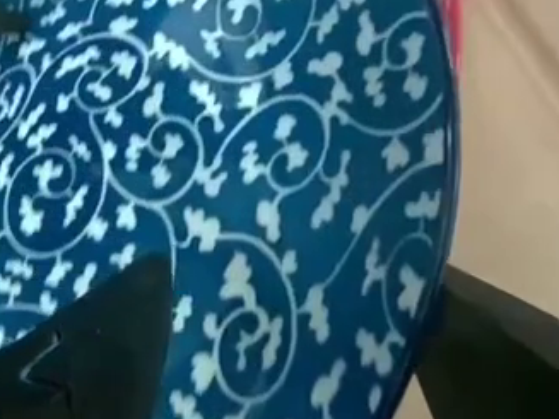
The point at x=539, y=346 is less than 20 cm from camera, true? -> Yes.
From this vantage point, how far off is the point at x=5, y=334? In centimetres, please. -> It's roughly 14.2 cm from the lens.
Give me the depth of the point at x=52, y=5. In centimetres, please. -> Somewhere near 16.2 cm.
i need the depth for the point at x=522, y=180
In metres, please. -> 0.138 m.
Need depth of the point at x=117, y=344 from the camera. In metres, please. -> The point at x=117, y=344 sits about 0.072 m away.
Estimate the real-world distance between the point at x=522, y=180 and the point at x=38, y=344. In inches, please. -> Somewhere around 4.6 in.
